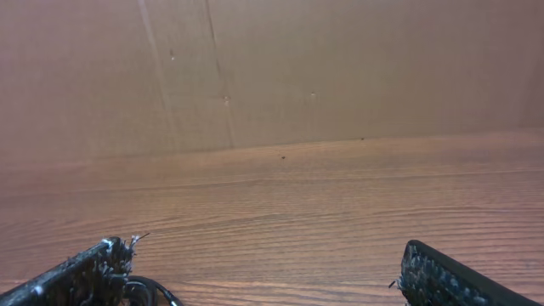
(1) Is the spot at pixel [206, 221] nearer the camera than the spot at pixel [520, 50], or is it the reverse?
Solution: the spot at pixel [206, 221]
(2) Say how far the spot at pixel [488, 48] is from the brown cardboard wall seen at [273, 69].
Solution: 41.2 cm
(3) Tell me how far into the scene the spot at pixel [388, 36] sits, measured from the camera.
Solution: 52.9 cm
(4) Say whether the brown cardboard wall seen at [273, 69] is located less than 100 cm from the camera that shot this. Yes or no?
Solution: yes
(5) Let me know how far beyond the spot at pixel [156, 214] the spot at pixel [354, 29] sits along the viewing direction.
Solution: 7.8 cm
